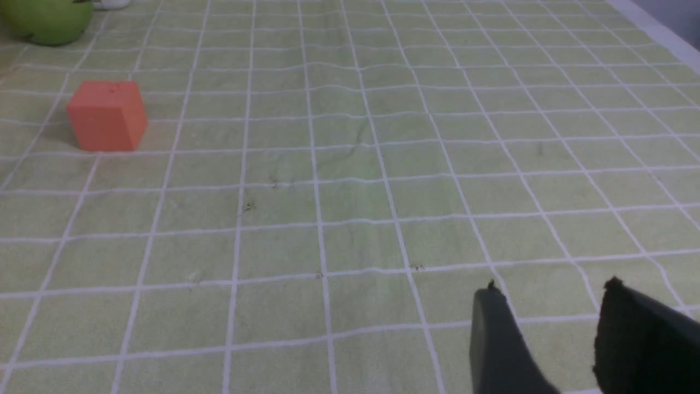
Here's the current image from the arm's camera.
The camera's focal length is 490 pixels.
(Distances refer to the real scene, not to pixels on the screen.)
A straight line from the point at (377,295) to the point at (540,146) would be 0.194 meters long.
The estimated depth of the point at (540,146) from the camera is 0.379 meters.
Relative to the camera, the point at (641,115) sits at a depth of 0.421 meters.
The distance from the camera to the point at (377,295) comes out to 0.267 meters.
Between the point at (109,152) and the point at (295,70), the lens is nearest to the point at (109,152).
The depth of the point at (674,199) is 0.341 meters.
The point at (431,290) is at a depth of 0.269 meters.
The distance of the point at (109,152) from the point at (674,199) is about 0.397 meters.
